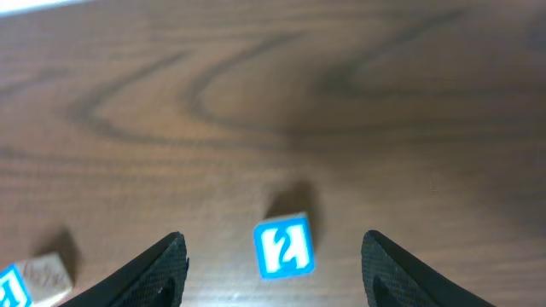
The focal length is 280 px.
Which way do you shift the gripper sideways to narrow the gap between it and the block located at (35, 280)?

left

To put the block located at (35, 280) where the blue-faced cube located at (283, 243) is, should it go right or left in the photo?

right

